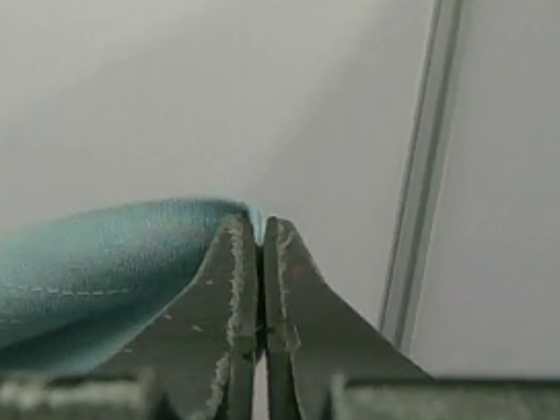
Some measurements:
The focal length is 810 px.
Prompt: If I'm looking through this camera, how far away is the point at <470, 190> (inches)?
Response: Roughly 29.0 inches.

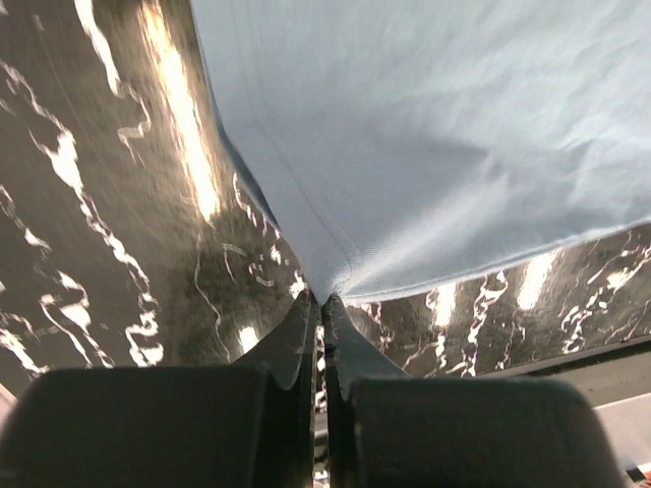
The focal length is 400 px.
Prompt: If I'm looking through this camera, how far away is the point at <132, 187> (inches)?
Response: Roughly 8.3 inches.

